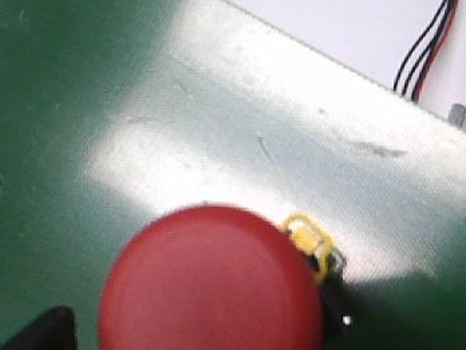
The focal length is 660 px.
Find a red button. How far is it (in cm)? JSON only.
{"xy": [209, 322], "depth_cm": 10.0}
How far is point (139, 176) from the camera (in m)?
0.193
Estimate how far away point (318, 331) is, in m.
0.103
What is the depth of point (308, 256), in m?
0.180
